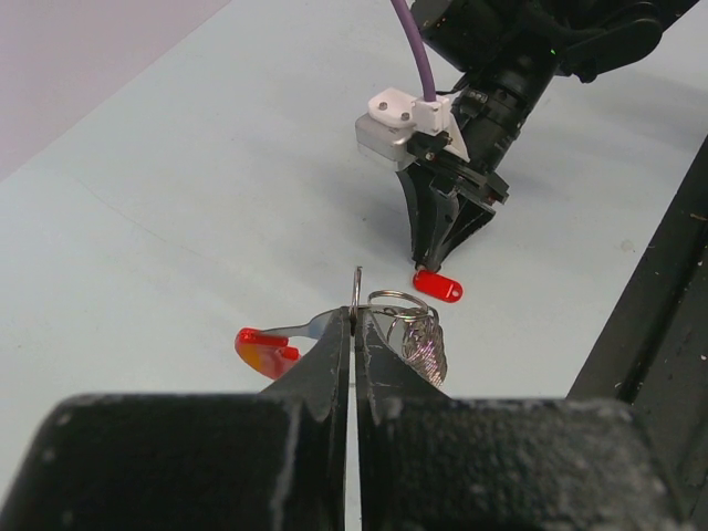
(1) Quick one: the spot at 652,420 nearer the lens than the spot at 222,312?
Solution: yes
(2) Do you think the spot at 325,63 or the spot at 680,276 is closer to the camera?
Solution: the spot at 680,276
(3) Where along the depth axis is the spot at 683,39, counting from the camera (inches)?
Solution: approx. 21.0 inches
